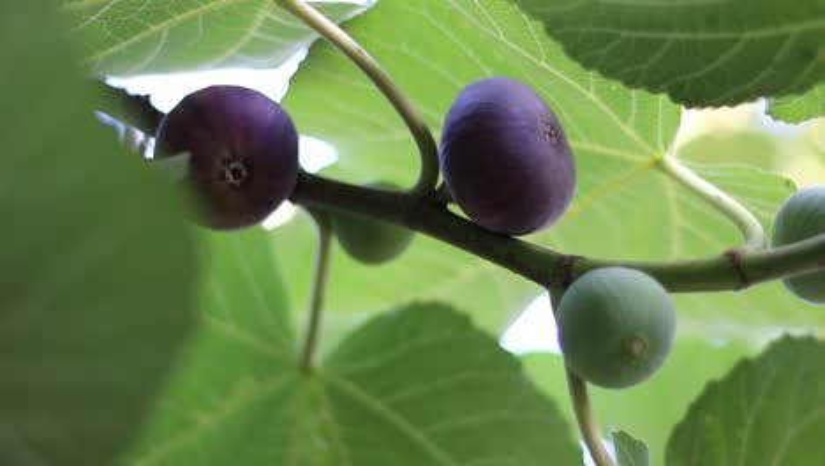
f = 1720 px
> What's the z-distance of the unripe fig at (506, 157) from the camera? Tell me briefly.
It's roughly 0.498 m from the lens.
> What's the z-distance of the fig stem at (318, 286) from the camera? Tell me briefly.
It's roughly 0.596 m from the lens.
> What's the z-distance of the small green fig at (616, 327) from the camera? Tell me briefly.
It's roughly 0.472 m from the lens.
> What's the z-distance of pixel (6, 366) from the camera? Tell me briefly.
It's roughly 0.297 m from the lens.
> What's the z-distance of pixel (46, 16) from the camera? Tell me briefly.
It's roughly 0.293 m from the lens.
